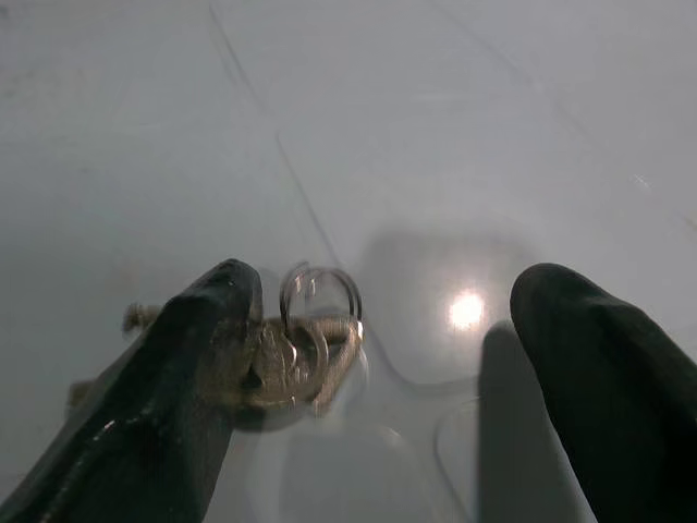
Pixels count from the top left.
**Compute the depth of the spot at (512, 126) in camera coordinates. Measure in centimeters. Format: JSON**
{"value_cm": 16.9}

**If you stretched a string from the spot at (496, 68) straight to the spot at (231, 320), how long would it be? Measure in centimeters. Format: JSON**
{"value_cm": 17.2}

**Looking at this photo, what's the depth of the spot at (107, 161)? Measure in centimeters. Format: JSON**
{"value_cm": 14.5}

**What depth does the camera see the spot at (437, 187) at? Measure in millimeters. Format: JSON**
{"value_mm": 144}

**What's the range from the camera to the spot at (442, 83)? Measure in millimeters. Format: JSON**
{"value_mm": 186}

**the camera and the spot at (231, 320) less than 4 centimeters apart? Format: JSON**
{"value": false}

